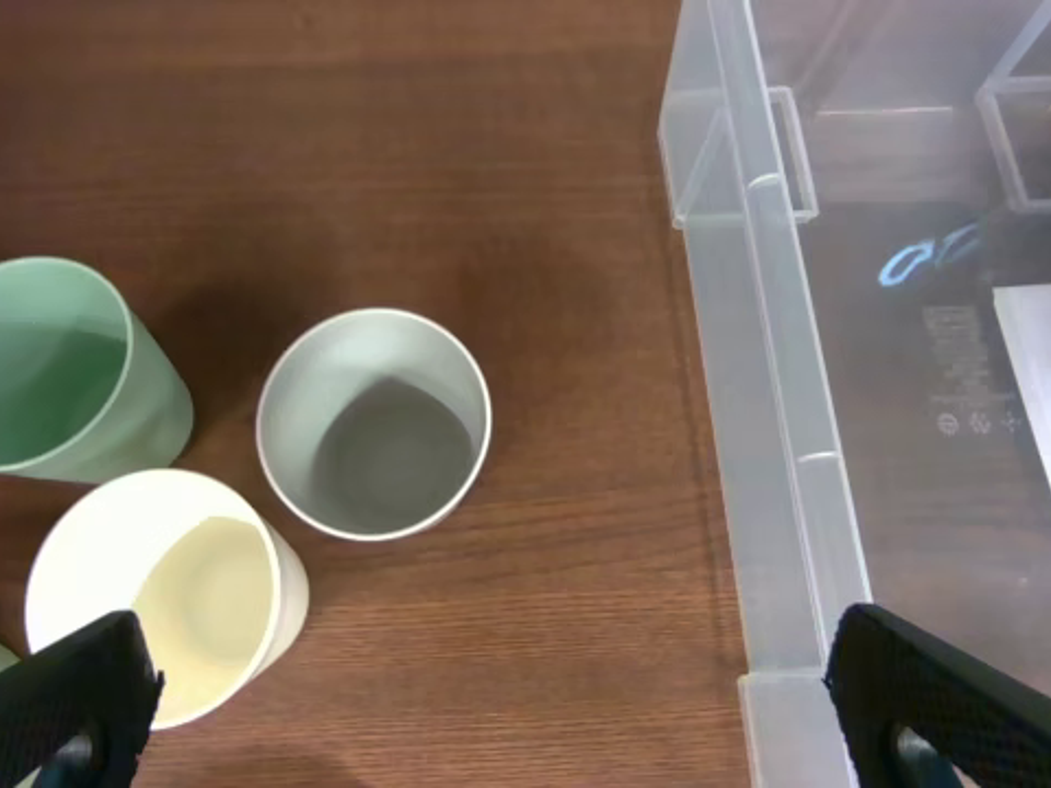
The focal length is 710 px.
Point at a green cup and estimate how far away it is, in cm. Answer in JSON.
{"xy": [42, 390], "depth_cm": 29.7}
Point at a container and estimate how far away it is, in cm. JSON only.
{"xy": [931, 149], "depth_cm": 35.8}
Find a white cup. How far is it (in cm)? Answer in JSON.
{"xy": [373, 425], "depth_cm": 31.3}
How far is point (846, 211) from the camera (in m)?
0.349
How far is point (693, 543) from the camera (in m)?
0.303
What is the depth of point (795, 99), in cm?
35.8
